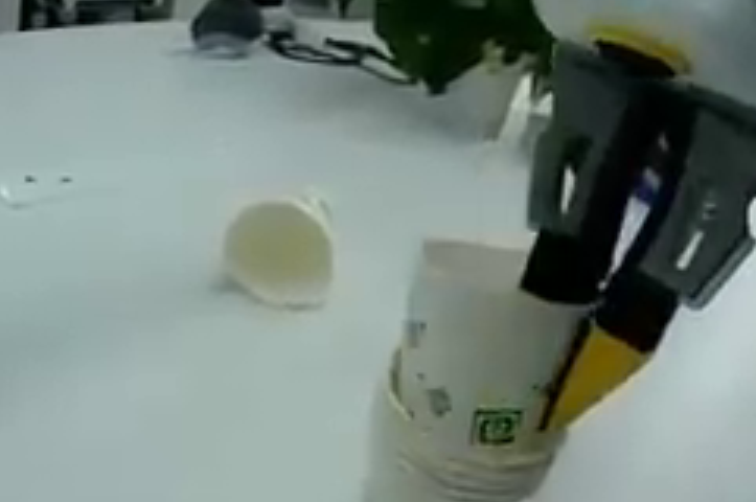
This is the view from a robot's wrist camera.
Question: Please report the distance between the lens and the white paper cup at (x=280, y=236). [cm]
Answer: 43.1

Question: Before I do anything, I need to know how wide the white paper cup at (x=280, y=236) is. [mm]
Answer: 74

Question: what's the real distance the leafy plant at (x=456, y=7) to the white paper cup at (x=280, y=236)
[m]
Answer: 0.483

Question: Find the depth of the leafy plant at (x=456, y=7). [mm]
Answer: 759

